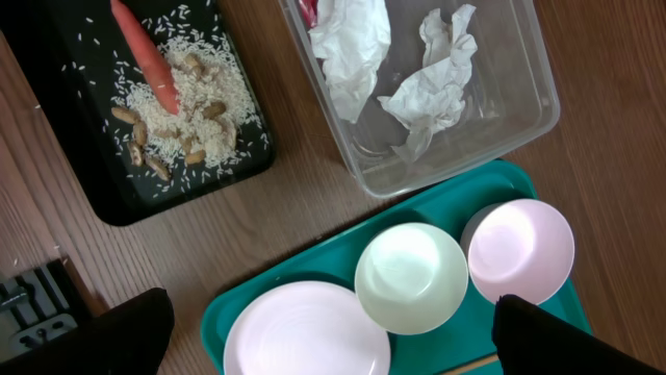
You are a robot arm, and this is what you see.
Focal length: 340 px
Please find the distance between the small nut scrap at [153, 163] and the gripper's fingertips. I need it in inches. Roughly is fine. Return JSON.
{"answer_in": 13}
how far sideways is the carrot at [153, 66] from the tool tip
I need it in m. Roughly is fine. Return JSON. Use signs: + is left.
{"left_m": 0.17}
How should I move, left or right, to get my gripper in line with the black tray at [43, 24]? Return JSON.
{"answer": "left"}
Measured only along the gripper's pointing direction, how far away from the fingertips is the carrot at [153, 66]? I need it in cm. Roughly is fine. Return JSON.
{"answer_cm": 27}
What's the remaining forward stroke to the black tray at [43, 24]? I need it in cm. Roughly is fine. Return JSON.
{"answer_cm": 29}
